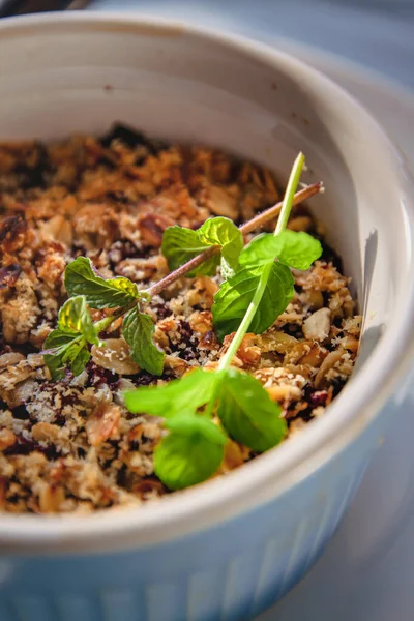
Would you mind estimating how wide the mint sprig @ column 227, row 383 is in meters? Leave out the unit. 0.023
Would you mind estimating how wide the small mint leaf @ column 243, row 297 is in meters? Leave out the unit. 0.010
What depth does the camera see the mint stem @ column 266, row 267 at in meters? Leave out the unit. 0.192
